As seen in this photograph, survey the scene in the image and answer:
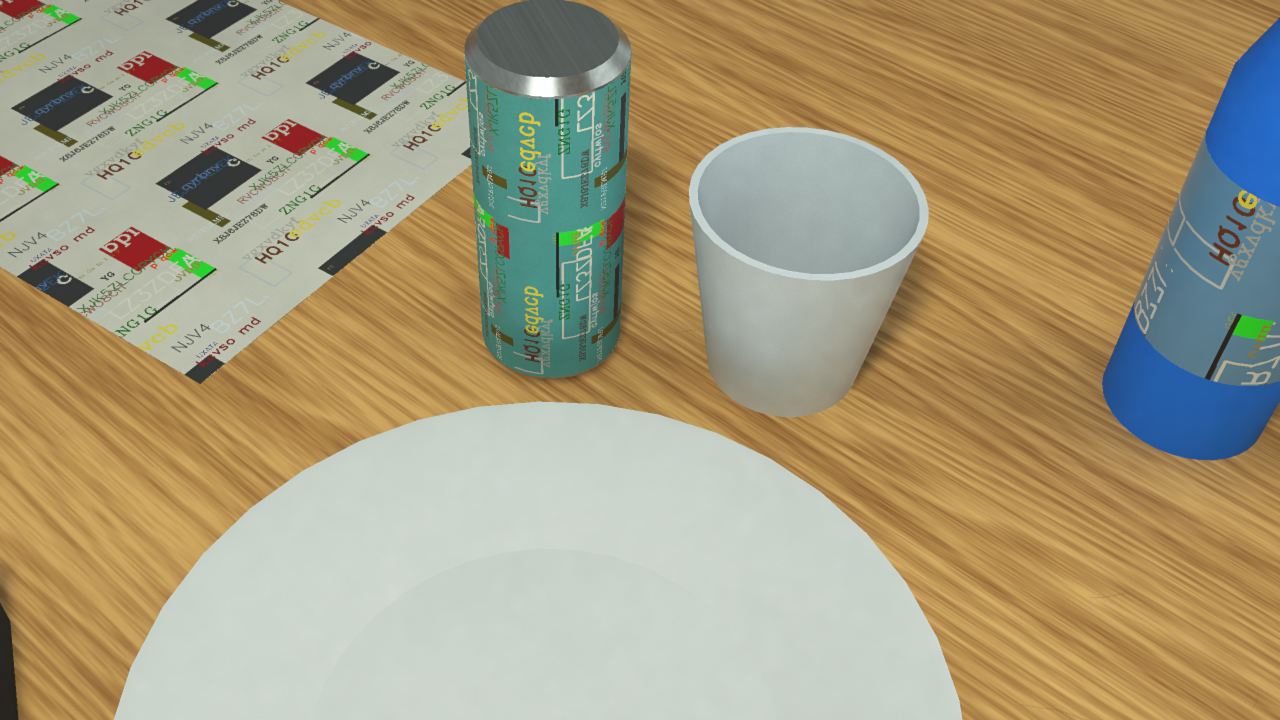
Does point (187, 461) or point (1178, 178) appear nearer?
point (187, 461)

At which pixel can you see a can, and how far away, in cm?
(549, 182), 43.0 cm

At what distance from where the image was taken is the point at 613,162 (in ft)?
1.44

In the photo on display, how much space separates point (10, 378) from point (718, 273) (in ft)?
0.87

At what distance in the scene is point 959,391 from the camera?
50.6 cm

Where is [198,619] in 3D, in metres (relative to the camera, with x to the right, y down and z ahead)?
(-0.134, 0.079, 0.404)

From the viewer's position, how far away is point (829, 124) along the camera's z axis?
0.62m

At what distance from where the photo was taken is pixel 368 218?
0.56 meters

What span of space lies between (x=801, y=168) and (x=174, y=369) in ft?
0.80

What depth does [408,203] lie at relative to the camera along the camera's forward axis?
570 millimetres

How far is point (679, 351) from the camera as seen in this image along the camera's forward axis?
515mm

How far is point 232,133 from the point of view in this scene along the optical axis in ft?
1.96

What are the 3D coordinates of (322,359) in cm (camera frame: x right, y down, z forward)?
(-12.0, 0.0, 50.5)

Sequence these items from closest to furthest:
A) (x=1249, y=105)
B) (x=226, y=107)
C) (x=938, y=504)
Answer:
(x=1249, y=105)
(x=938, y=504)
(x=226, y=107)

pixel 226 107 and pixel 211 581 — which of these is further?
pixel 226 107

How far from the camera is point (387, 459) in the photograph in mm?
450

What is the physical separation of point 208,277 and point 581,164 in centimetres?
18.8
